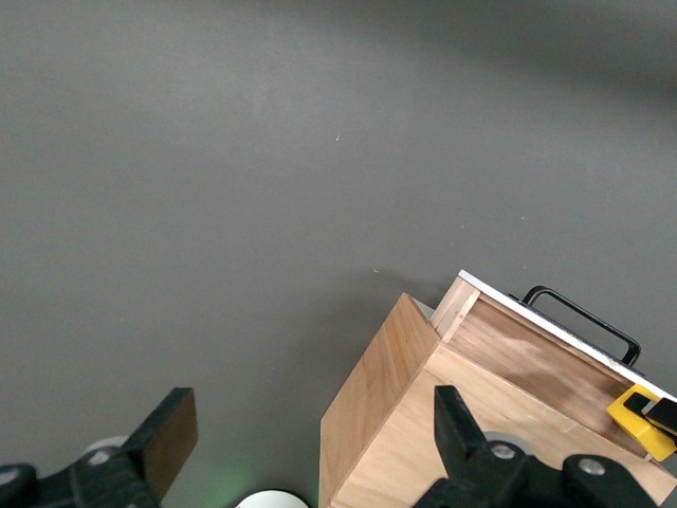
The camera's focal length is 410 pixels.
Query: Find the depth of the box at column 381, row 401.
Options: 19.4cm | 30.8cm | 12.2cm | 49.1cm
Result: 49.1cm
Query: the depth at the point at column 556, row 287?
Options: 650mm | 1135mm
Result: 650mm
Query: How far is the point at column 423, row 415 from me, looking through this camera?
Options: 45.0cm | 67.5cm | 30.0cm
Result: 45.0cm
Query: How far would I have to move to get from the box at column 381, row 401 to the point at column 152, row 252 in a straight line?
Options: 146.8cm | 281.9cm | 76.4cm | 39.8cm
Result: 39.8cm
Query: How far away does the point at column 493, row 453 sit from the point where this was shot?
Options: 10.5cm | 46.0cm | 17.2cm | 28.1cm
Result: 10.5cm
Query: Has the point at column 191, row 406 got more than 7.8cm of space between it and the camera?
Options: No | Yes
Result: Yes
